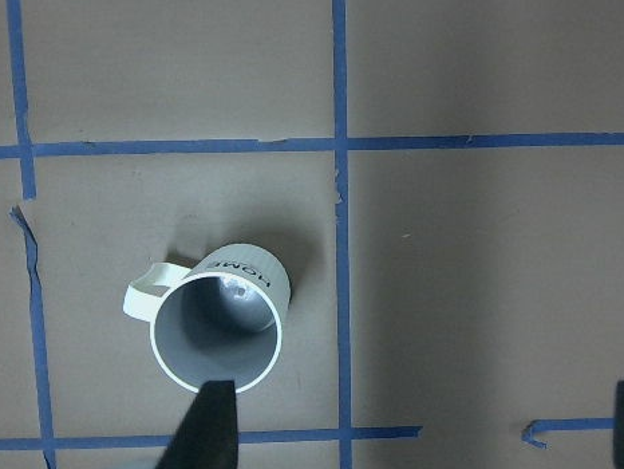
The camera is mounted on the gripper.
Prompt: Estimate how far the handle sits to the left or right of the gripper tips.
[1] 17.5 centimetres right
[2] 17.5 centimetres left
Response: [2]

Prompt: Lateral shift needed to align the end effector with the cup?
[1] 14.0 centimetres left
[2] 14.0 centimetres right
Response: [1]

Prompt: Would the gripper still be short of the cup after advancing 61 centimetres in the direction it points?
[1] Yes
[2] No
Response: [2]

